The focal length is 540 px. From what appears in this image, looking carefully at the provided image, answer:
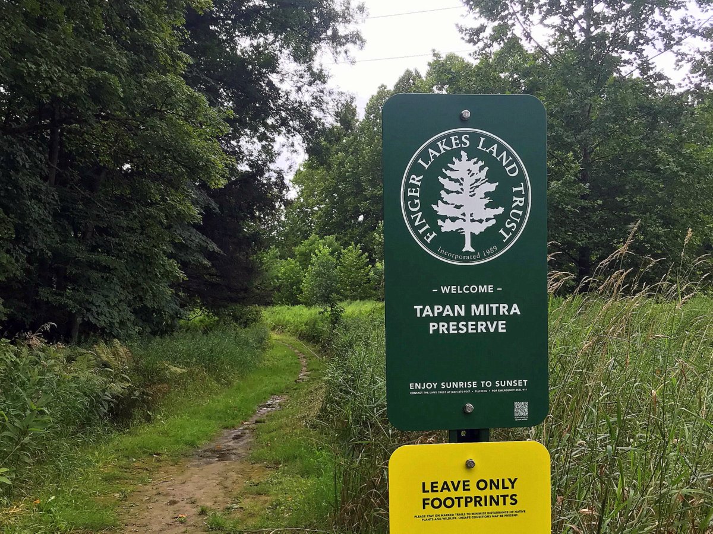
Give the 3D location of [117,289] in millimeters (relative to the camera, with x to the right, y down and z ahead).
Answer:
(-4460, 417, 10008)

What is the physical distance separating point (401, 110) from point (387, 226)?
0.41m

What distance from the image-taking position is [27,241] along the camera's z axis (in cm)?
851

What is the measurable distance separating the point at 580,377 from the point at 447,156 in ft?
5.88

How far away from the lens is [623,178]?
1745 cm

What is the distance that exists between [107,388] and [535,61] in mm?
18231

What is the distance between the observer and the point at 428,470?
1771 mm

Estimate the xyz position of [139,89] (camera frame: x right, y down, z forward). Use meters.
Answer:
(-3.80, -3.12, 9.38)

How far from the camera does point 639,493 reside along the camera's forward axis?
2295 mm

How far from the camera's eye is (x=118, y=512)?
15.6ft

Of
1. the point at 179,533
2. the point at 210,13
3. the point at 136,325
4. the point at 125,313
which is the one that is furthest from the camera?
the point at 210,13

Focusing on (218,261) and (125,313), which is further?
(218,261)

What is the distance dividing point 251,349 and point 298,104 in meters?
8.17

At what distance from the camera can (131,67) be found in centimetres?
947

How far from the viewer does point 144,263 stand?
34.6 feet

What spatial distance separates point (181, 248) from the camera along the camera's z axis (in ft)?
46.2

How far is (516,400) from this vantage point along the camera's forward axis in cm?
185

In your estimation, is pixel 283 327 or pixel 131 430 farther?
pixel 283 327

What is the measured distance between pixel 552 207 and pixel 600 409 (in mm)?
14699

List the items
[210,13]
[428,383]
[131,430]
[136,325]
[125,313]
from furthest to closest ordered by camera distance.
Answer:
[210,13], [136,325], [125,313], [131,430], [428,383]

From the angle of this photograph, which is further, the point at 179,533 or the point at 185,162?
the point at 185,162

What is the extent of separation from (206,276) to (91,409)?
9510mm

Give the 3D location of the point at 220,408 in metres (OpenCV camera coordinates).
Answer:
(-2.26, 2.35, 8.89)
